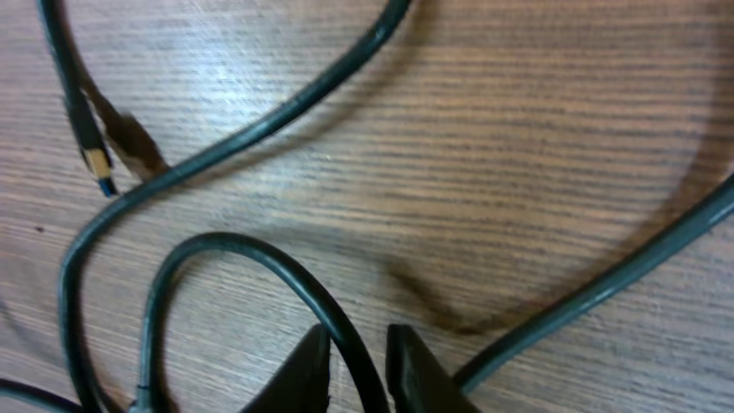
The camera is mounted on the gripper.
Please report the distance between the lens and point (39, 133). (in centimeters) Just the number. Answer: 15.0
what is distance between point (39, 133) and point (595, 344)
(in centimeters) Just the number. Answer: 21.0
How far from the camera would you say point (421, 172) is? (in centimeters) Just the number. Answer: 10.4
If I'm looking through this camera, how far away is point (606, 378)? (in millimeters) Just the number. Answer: 95
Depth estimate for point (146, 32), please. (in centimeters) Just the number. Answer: 12.7
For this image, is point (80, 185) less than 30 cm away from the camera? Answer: Yes
